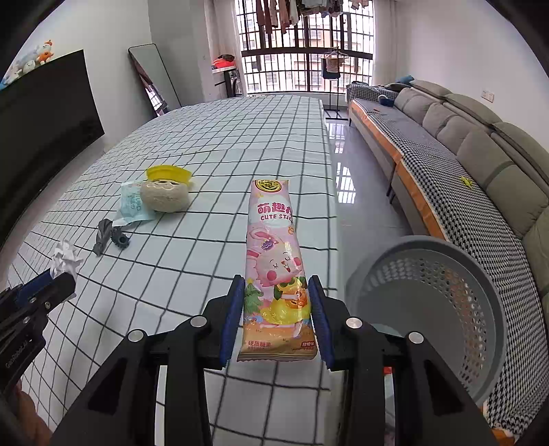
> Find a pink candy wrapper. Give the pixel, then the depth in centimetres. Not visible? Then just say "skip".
(275, 268), 11 cm
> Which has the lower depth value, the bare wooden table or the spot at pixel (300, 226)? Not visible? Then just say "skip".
skip
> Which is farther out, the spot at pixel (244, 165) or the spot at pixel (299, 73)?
spot at pixel (299, 73)
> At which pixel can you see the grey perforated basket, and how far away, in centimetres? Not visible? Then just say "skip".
(446, 302), 26 cm
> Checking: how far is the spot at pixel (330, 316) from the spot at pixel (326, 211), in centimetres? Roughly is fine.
19
